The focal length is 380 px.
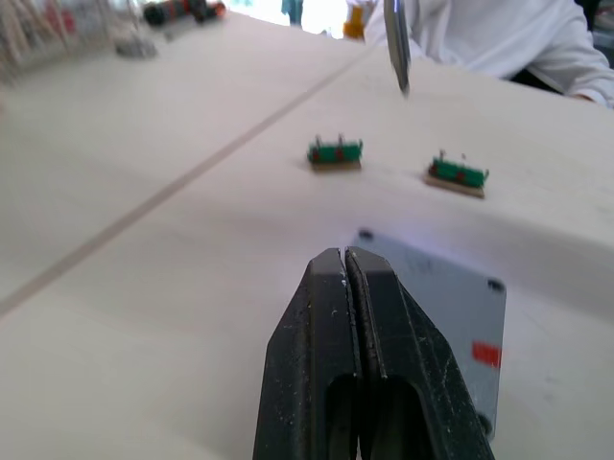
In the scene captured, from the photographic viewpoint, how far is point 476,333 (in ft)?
0.483

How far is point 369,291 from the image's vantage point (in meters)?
0.072

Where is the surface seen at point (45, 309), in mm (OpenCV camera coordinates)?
(-135, 42, 192)

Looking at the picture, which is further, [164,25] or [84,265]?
[164,25]

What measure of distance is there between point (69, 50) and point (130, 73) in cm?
6.9

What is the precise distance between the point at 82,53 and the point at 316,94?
10.79 inches

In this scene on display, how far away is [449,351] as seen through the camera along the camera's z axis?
0.064 m

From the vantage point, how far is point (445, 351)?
0.208ft

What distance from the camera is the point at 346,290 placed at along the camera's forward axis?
7.3cm

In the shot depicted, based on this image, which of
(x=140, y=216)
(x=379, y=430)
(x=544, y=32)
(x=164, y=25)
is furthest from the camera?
(x=544, y=32)

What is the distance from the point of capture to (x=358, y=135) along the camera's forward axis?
375mm

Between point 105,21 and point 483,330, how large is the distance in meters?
0.527

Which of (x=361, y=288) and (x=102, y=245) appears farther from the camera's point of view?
(x=102, y=245)

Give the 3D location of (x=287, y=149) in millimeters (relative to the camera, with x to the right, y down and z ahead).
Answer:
(-17, -71, 341)

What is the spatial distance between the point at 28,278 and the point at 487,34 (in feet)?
3.264

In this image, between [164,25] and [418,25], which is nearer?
[164,25]

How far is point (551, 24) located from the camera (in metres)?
0.856

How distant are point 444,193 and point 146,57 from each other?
0.388m

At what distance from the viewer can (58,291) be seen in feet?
0.658

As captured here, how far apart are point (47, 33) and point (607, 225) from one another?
22.17 inches

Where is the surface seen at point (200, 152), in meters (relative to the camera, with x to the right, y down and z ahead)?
(-0.090, -0.064, 0.319)

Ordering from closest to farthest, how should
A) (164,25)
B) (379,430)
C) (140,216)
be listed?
(379,430)
(140,216)
(164,25)

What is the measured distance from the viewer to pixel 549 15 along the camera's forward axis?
853mm
